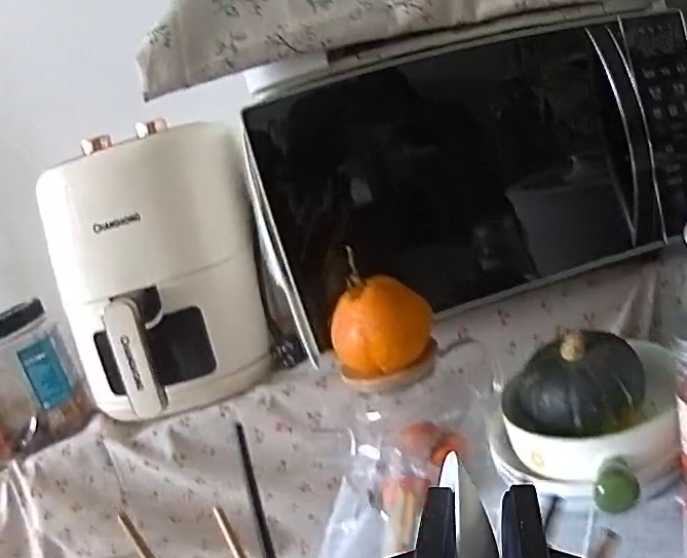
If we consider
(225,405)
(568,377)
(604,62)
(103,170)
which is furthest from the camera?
(225,405)

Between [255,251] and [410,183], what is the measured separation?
0.214 meters

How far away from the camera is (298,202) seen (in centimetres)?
56.0

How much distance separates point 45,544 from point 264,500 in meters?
0.272

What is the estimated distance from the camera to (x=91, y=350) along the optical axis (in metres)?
0.649

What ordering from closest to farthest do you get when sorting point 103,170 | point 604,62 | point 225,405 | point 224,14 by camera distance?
point 224,14 → point 604,62 → point 103,170 → point 225,405

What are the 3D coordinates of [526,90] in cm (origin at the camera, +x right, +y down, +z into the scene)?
(16.1, -17.6, 55.0)

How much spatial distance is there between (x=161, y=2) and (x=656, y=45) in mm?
651

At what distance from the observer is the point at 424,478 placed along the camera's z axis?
50.0cm

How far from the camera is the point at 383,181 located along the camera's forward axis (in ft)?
1.848

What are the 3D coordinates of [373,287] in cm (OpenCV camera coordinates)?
(2.2, 0.6, 47.6)

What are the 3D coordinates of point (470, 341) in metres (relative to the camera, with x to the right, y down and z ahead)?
(0.115, 0.057, 0.565)

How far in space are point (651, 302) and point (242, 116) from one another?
46.7 cm

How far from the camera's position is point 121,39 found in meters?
0.826

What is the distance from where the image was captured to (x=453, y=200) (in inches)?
22.57

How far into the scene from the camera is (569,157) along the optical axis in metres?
0.569

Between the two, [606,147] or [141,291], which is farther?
[141,291]

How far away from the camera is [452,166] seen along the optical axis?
0.565 m

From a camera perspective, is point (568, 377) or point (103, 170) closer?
point (568, 377)

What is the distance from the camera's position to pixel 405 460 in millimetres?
526

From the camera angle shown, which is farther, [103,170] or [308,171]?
[103,170]

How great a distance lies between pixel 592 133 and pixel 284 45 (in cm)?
29.7

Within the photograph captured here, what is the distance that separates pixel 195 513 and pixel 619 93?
2.019 ft
